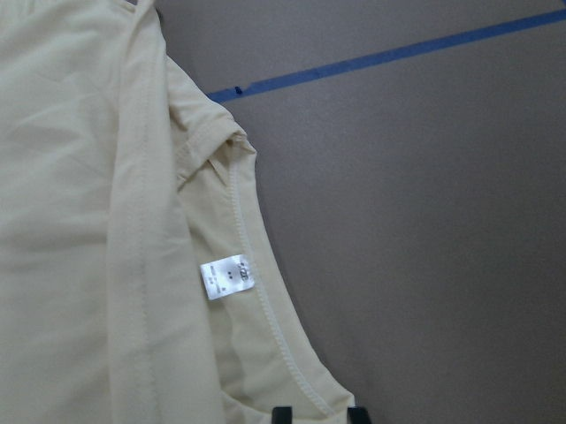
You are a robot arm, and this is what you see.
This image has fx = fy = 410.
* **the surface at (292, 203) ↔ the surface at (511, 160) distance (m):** 0.14
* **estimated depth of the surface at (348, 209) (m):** 0.24
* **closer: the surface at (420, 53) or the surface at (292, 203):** surface at (292, 203)
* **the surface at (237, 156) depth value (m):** 0.25
